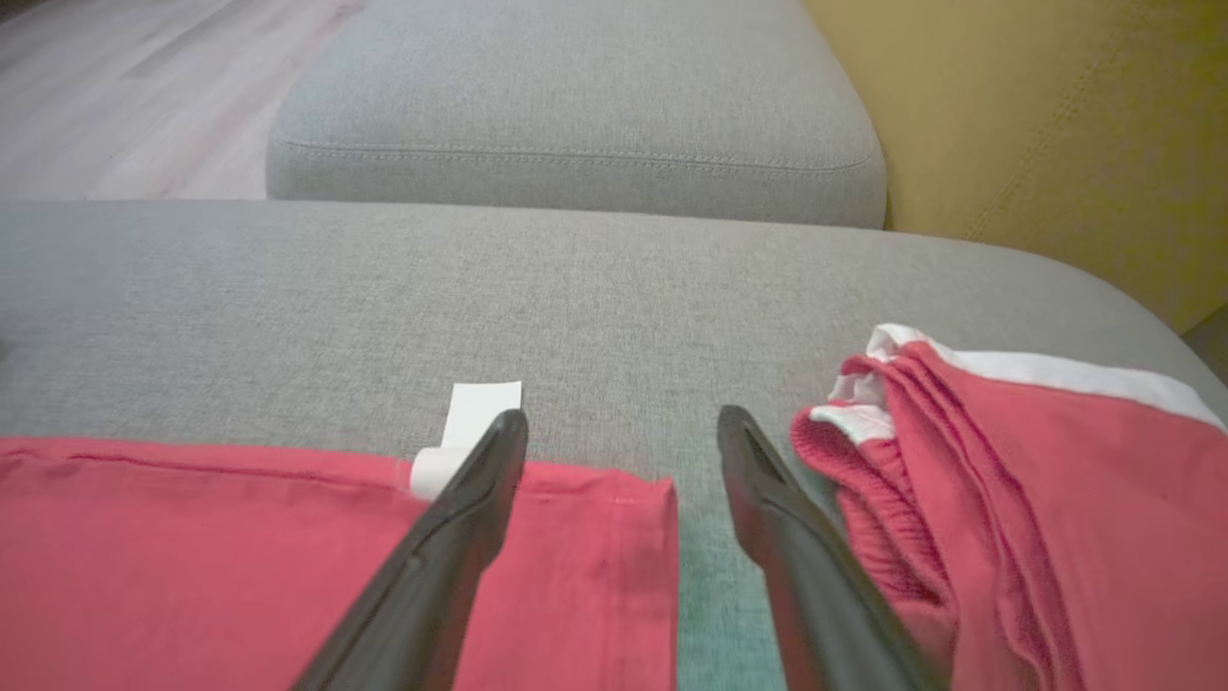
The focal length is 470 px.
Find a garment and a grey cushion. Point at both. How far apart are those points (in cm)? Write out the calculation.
Garment: at (1025, 466), depth ≈ 11.3 cm
Grey cushion: at (654, 107), depth ≈ 37.4 cm
Gap across the image ≈ 25.1 cm
Depth gap = 37.4 - 11.3 = 26.1 cm
Straight-line distance = sqrt(gap across the image^2 + depth gap^2) = sqrt(25.1^2 + 26.1^2) = 36.2 cm
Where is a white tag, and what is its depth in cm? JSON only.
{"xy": [480, 399], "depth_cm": 17.1}
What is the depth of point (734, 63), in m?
0.42
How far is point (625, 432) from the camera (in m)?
0.17
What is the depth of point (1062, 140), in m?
0.30
